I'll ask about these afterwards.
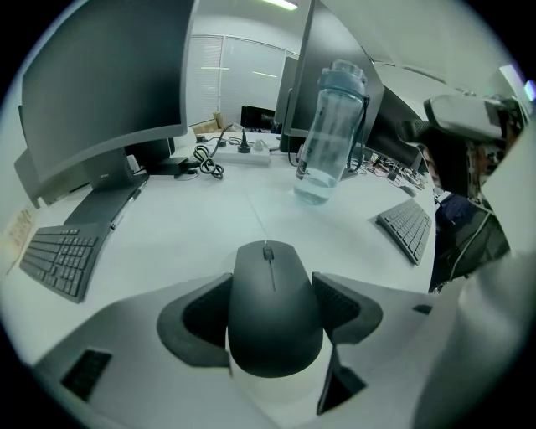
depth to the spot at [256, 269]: 4.2 in.
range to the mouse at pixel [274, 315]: 3.0 in.
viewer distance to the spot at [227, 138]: 24.0 in.
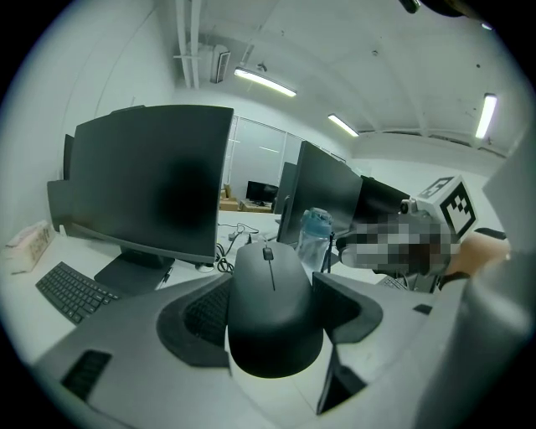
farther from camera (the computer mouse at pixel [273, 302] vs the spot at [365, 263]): The spot at [365, 263].
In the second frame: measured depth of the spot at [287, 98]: 97.1 in.
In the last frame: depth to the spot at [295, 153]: 118.5 in.
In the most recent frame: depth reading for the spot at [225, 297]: 2.9 in.
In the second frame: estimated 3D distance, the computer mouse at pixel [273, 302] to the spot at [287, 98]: 148.5 in.
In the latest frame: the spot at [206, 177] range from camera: 8.5 in.
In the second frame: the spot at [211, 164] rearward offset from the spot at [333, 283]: 5.8 in.
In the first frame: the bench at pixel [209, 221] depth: 7.2 in.
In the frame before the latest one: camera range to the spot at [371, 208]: 11.3 in.
